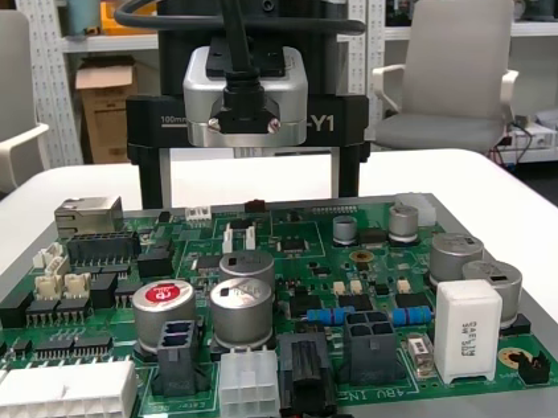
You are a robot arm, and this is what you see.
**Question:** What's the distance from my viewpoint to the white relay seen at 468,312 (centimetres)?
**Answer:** 13.0 cm

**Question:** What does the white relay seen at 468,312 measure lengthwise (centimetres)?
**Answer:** 2.5 cm

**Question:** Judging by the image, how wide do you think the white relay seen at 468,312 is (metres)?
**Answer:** 0.017 m

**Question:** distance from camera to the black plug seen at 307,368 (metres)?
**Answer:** 0.122 m

